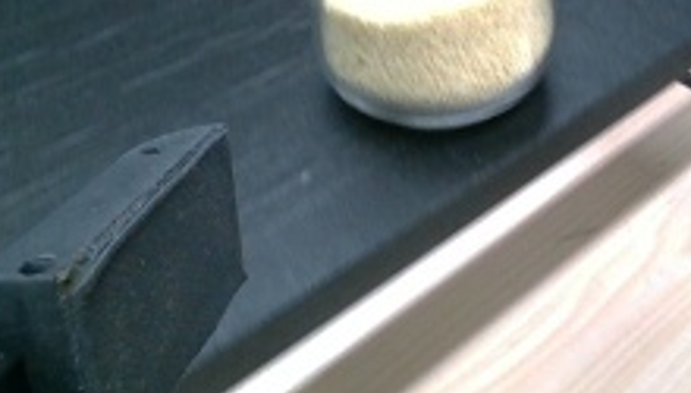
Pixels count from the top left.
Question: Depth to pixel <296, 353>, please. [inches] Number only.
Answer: 14.8

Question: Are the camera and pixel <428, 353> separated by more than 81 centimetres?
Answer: no

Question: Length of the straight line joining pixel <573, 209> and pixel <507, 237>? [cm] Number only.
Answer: 4.9

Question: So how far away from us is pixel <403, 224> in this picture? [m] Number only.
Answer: 0.162

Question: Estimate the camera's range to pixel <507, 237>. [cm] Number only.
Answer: 40.9

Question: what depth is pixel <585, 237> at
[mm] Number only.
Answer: 399

